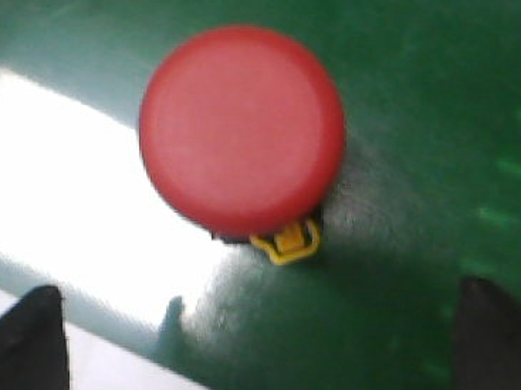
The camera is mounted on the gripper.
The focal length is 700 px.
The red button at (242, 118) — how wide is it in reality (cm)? 4.0
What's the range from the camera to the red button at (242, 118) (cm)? 12.9
